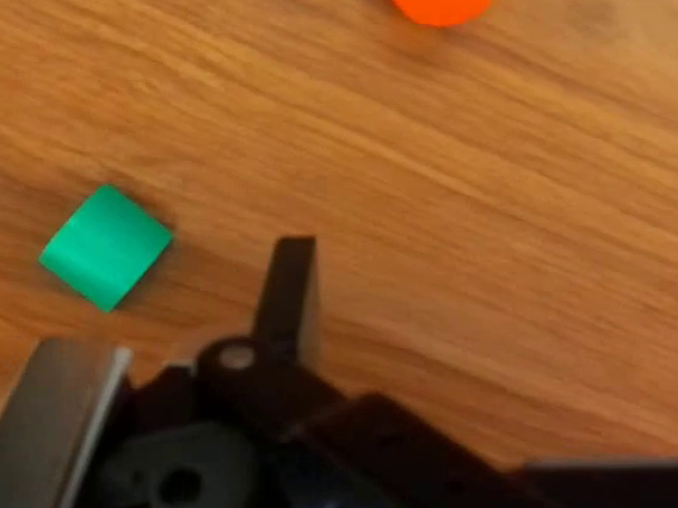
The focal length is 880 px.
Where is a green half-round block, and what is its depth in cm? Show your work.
Location: (110, 240)
Opposite edges: (72, 287), (138, 206)
Apparent size = sqrt((138 - 72)^2 + (287 - 206)^2) = 104 px
Physical size: about 3.4 cm
Depth = focal length * physical size / apparent size = 880 * 3.4 / 104 = 28.8 cm
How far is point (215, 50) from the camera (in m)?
0.294
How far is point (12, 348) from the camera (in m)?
0.319
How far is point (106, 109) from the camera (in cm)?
29.8
